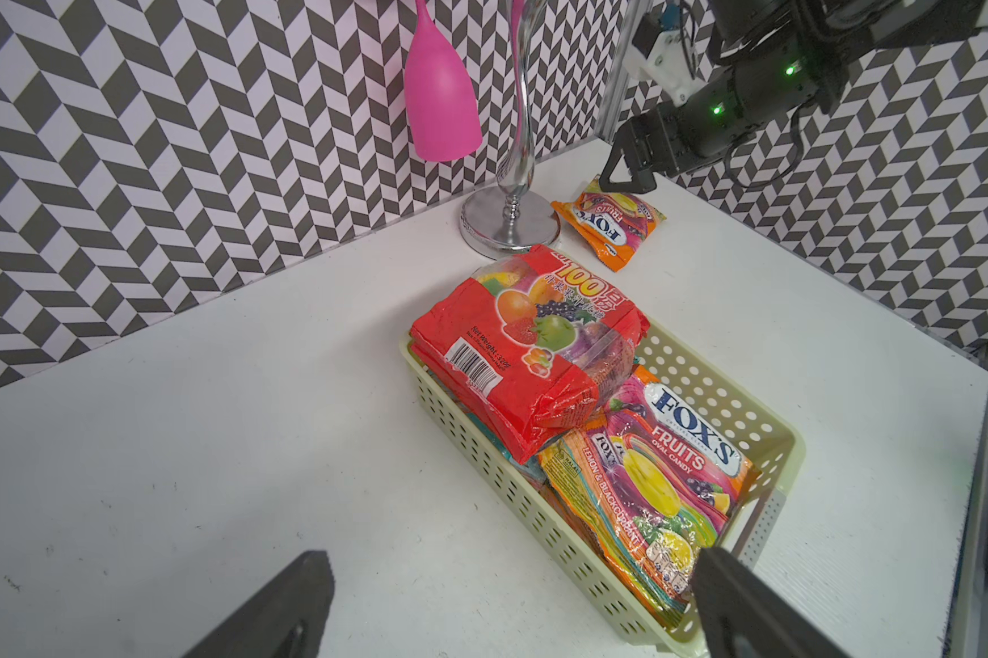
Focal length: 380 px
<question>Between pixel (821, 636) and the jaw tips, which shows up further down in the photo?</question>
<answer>In the photo, pixel (821, 636) appears further down.</answer>
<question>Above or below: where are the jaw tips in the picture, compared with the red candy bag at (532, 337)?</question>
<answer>The jaw tips appear below the red candy bag at (532, 337) in the picture.</answer>
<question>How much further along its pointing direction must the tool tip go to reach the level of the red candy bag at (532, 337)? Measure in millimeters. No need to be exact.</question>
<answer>Measured along the approach axis, the fingertips are short of the red candy bag at (532, 337) by 217 mm.</answer>
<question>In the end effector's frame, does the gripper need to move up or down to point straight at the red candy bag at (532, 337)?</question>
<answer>To aim directly at the red candy bag at (532, 337), the end effector must shift, in its own frame, down.</answer>
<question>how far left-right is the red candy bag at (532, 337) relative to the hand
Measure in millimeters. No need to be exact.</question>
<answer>Measured left/right from the fingertips, the red candy bag at (532, 337) sits 35 mm to the right.</answer>
